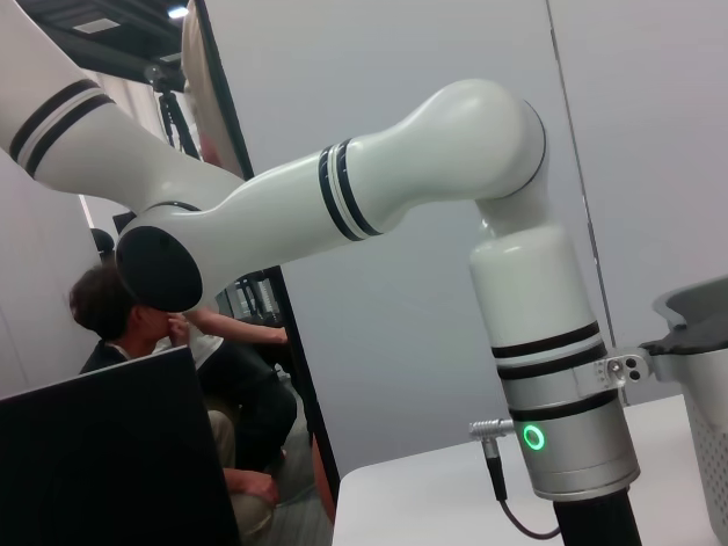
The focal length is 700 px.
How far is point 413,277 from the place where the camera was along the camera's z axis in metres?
0.954

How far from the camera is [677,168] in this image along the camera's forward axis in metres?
0.852

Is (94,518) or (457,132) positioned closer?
(457,132)

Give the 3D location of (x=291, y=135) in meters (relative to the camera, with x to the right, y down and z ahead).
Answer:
(-0.098, -0.187, 0.953)

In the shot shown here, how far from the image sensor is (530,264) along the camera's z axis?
391 millimetres

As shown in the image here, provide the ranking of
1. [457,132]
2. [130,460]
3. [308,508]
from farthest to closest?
1. [308,508]
2. [130,460]
3. [457,132]

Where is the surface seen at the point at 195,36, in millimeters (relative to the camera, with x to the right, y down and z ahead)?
(-232, -326, 979)

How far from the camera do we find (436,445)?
1002 mm

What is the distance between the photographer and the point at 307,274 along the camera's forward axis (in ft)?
3.247

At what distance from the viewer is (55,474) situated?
72.4cm

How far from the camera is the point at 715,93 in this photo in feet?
2.702

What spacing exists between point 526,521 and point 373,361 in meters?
0.392

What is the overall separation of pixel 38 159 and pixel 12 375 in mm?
2036

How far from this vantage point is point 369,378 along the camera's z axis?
1003 mm

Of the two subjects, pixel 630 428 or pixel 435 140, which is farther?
pixel 630 428

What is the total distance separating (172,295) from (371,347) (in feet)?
1.784

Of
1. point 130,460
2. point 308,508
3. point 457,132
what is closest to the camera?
point 457,132

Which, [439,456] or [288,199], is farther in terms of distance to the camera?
[439,456]

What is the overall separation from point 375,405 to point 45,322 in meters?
1.916

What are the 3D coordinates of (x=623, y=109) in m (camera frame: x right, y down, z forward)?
(0.312, -0.197, 0.852)

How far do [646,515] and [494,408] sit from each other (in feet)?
1.225

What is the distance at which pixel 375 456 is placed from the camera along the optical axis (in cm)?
102.7

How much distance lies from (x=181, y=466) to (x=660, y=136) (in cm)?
66.5
